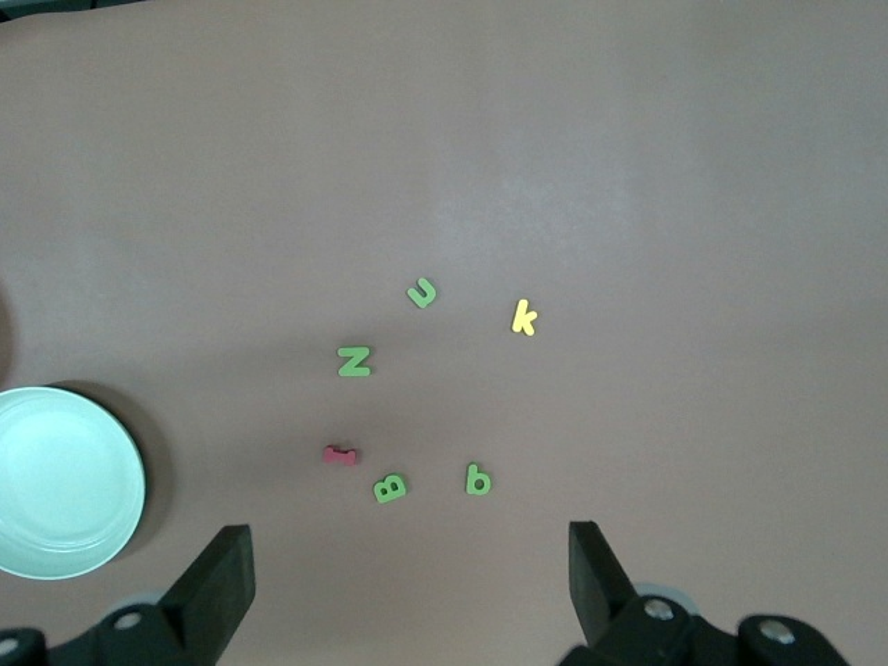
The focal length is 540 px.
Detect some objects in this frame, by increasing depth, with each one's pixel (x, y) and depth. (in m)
green letter: [425, 299], 0.535 m
green letter: [353, 368], 0.542 m
light green plate: [72, 479], 0.550 m
green letter: [391, 487], 0.555 m
green letter: [477, 483], 0.561 m

